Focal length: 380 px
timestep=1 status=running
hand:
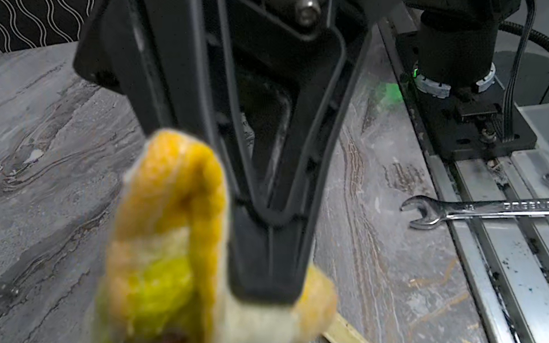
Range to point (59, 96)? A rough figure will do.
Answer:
approx. 516 mm
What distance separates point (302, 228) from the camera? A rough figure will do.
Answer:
approx. 80 mm
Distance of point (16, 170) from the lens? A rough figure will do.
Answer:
approx. 410 mm
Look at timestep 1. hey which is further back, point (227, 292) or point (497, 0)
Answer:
point (497, 0)
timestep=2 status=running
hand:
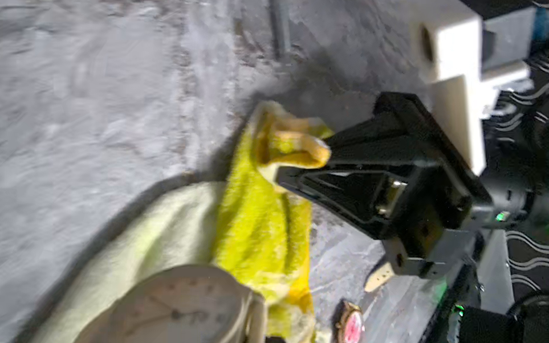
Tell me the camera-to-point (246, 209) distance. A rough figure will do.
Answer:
approx. 209 mm
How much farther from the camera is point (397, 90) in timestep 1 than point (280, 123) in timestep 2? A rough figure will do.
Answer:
166 mm
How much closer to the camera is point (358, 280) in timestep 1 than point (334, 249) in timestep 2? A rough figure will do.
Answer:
56 mm
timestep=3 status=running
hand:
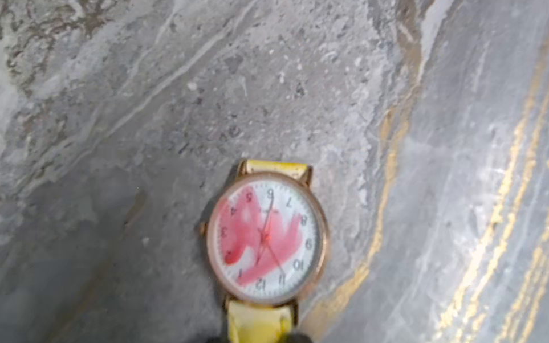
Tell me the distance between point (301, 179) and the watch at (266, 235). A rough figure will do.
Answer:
approx. 18 mm
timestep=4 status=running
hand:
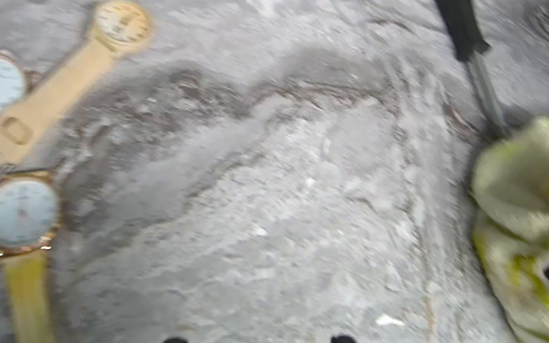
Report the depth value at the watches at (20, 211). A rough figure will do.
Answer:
approx. 167 mm
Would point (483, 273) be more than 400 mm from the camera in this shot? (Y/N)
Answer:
N
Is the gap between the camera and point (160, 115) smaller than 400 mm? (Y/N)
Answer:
Y
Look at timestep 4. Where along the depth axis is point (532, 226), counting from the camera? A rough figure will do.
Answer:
approx. 215 mm
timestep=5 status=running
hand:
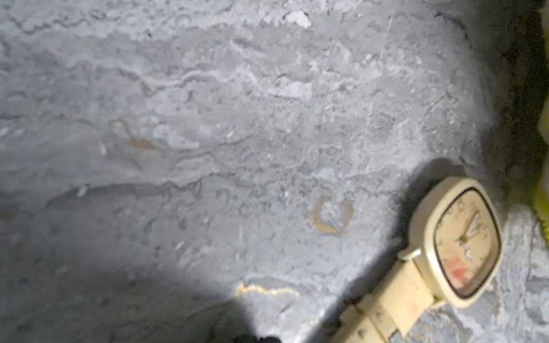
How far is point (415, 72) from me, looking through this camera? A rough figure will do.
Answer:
approx. 130 mm
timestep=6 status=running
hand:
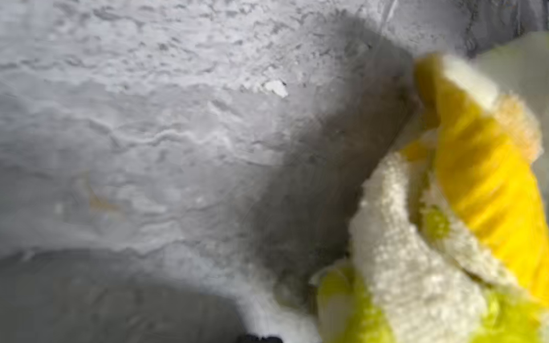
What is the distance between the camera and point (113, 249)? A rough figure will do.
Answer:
approx. 79 mm
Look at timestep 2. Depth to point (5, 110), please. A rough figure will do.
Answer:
approx. 145 mm
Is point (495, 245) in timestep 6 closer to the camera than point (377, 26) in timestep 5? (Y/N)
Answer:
Y
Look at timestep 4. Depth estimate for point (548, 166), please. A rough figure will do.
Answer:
approx. 236 mm
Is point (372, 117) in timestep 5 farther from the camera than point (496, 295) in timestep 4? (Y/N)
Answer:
N
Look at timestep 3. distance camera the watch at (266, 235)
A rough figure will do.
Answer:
approx. 99 mm
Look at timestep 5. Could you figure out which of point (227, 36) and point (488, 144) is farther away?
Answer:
point (488, 144)
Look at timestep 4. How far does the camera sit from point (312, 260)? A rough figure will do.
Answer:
approx. 208 mm
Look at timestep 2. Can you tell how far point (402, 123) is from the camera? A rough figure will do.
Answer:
approx. 226 mm
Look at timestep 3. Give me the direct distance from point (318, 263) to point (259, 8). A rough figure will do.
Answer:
approx. 74 mm
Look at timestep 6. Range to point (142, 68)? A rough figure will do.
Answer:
approx. 83 mm
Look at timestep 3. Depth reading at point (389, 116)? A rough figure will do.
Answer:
approx. 110 mm
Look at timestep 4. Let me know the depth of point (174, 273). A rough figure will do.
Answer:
approx. 186 mm
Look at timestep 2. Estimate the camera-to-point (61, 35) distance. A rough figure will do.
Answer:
approx. 158 mm
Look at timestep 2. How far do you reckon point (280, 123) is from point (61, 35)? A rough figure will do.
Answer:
approx. 121 mm
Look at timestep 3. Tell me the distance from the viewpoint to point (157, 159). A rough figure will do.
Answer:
approx. 114 mm
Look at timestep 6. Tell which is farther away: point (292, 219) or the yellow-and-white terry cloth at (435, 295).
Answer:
point (292, 219)
